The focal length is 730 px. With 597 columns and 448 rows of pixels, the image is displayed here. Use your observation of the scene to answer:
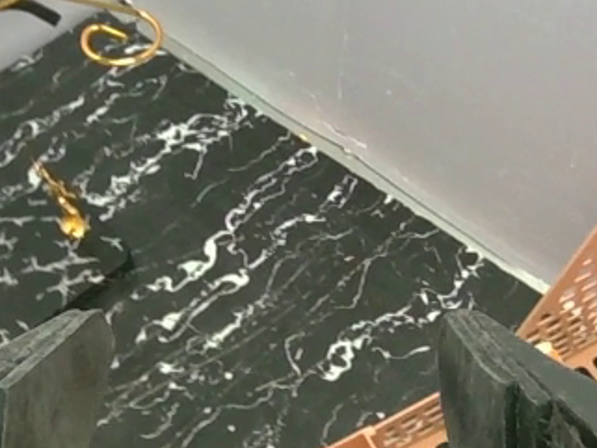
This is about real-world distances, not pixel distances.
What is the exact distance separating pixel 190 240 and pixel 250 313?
0.347ft

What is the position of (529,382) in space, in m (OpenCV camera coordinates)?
(0.032, 0.022, 0.101)

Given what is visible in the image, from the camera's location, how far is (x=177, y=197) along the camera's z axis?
76.7 centimetres

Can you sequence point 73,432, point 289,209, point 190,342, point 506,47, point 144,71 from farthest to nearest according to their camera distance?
1. point 144,71
2. point 289,209
3. point 190,342
4. point 506,47
5. point 73,432

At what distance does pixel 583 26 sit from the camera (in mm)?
534

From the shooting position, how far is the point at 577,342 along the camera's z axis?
613mm

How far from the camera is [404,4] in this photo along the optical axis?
0.644 m

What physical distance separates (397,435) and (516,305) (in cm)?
19.5

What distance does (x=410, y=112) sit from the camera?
0.716 metres

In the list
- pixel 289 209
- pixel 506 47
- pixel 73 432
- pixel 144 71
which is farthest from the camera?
pixel 144 71

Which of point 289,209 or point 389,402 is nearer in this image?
point 389,402

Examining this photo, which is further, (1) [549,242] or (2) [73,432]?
(1) [549,242]

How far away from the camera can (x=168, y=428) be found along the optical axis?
0.611 meters

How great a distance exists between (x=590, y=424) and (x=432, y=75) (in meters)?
0.611

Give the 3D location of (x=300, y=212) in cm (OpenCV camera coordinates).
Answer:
(0.2, -1.1, 75.1)

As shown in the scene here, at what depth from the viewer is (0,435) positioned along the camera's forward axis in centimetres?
9.8

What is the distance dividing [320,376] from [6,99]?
0.513m

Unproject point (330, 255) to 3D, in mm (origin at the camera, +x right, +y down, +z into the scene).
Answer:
(31, 31, 717)

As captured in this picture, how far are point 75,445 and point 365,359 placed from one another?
52.9 centimetres

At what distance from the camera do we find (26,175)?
0.791 metres

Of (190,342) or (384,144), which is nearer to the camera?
(190,342)

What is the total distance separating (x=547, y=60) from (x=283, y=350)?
32.9 cm

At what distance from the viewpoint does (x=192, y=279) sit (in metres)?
0.704
